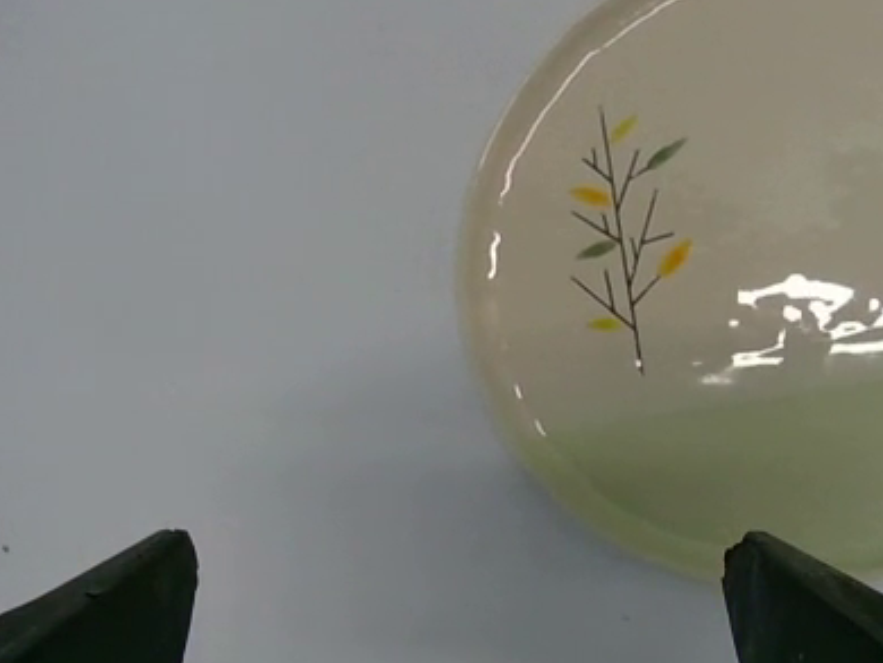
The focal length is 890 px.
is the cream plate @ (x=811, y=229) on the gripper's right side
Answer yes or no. Yes.
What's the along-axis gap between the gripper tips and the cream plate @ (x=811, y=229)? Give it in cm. 15.1 cm.
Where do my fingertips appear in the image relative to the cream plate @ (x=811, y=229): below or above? Below.
